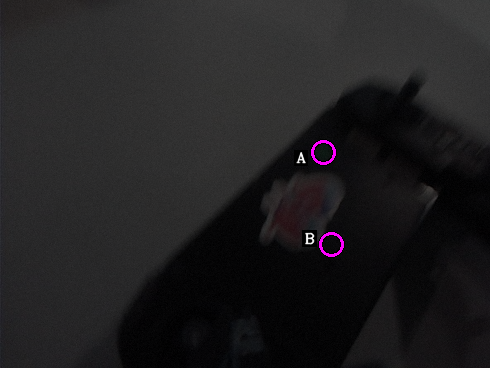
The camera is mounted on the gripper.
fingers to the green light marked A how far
13.0 cm
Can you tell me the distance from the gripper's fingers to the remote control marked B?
9.3 cm
